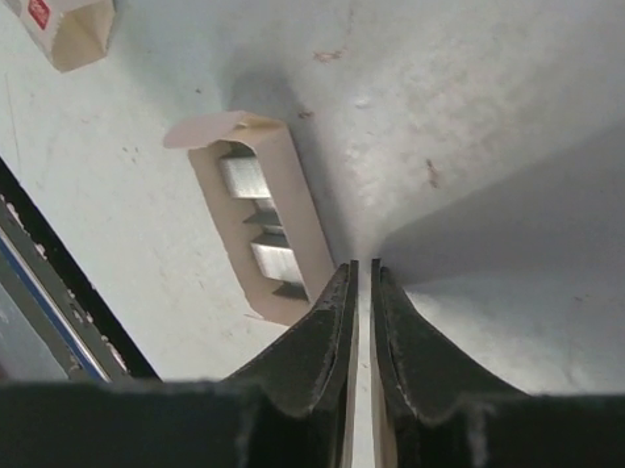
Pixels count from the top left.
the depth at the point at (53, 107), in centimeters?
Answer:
~24.3 centimeters
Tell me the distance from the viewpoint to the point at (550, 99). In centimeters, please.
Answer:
~9.7 centimeters
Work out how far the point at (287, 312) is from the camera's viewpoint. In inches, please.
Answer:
~6.8 inches
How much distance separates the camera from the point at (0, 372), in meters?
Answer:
~0.661 meters
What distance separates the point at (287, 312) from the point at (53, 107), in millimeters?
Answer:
~143 millimeters
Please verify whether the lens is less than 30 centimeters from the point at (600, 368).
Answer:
yes
